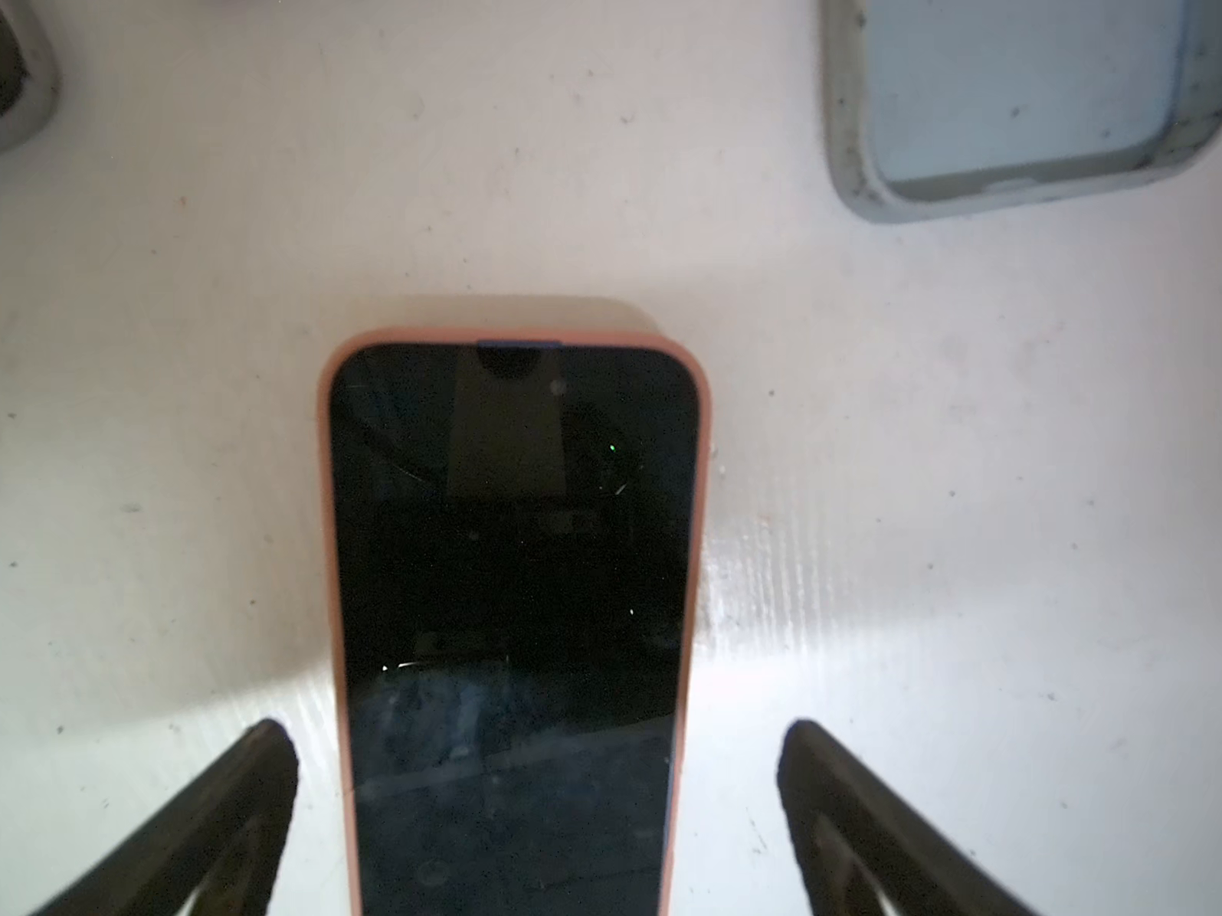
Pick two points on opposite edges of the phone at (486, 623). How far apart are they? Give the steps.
Real span ≈ 7.7 cm
Endpoints: (329, 623), (696, 623)
Span in pixels = 696 - 329 = 367 px
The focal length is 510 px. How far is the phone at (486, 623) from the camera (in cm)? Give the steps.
Depth = focal length * real span / span in pixels = 510 * 7.7 / 367 = 10.7 cm
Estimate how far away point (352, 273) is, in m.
0.10
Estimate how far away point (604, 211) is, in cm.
9.8
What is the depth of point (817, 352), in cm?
10.7
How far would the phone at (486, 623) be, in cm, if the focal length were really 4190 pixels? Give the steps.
Depth = focal length * real span / span in pixels = 4190 * 7.7 / 367 = 87.9 cm
